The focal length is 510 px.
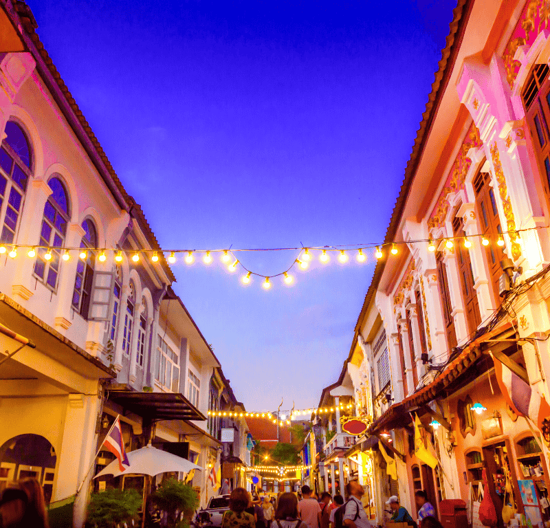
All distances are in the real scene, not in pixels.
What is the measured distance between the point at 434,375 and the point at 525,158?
6.53 m

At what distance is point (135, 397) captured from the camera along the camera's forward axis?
12336mm

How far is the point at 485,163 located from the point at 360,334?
15.8 m

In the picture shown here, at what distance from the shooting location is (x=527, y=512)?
7.81 meters

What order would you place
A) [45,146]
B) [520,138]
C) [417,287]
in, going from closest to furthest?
[520,138], [45,146], [417,287]

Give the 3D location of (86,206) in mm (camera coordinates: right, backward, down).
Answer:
(-4327, -11625, -1321)

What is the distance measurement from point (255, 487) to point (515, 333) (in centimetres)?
5354

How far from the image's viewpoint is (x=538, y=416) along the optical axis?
6.74 m

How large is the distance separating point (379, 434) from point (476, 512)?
347 inches

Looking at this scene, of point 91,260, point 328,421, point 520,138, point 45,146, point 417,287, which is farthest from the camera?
point 328,421

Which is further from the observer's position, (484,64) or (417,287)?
(417,287)

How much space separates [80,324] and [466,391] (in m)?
8.54

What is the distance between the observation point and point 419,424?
1248 cm

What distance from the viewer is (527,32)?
25.1 feet

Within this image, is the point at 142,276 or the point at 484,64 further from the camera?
the point at 142,276

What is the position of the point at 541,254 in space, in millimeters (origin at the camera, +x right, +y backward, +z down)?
(3722, -7059, -130)

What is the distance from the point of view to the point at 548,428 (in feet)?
21.9

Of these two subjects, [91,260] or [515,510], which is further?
[91,260]

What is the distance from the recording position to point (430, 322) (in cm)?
1327

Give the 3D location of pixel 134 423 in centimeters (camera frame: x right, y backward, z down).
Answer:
(-409, -1470, 465)

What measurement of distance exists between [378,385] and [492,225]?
15.1 metres

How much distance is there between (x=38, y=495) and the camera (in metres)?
2.98

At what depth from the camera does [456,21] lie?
8219 mm
